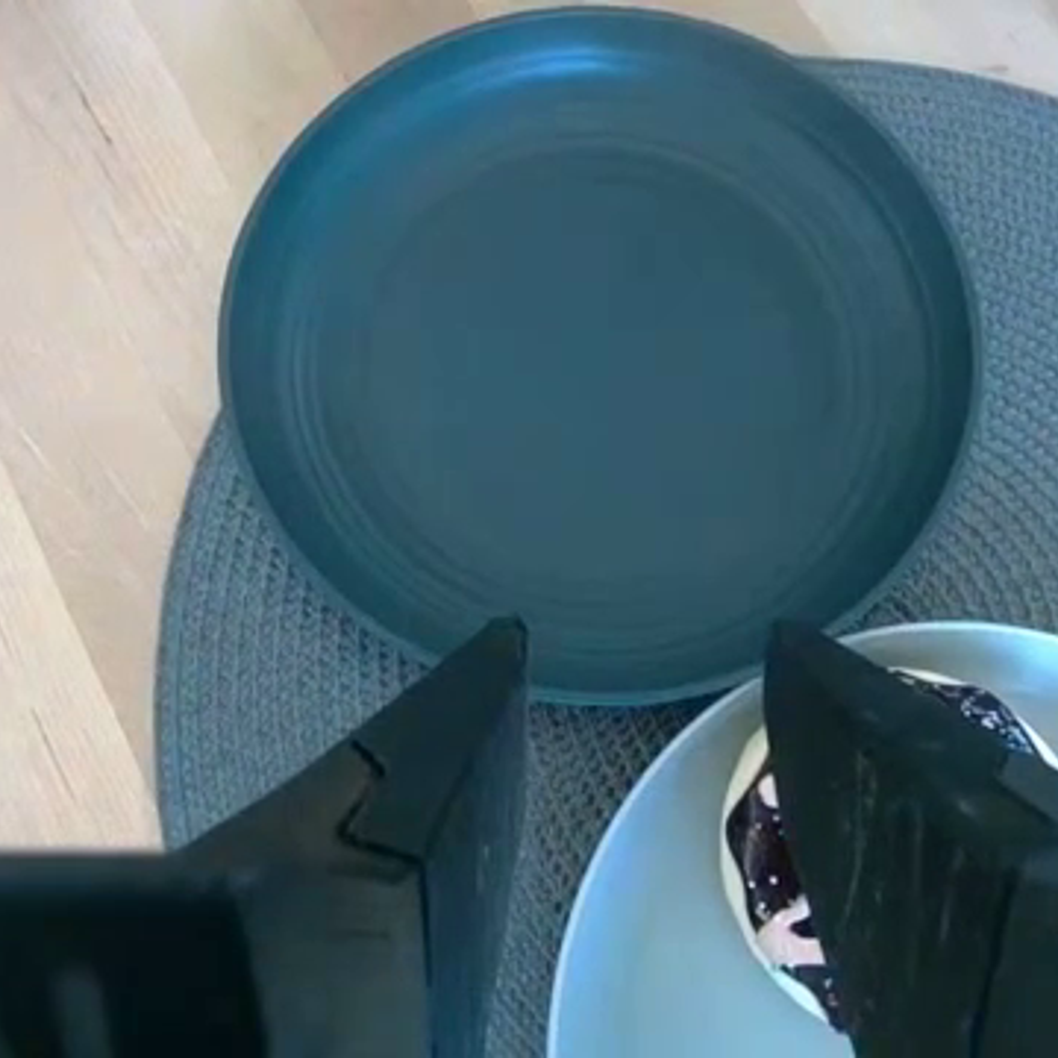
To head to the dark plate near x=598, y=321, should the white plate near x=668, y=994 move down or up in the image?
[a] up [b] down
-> [a] up
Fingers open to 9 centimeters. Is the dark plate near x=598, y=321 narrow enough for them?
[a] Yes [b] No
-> [b] No
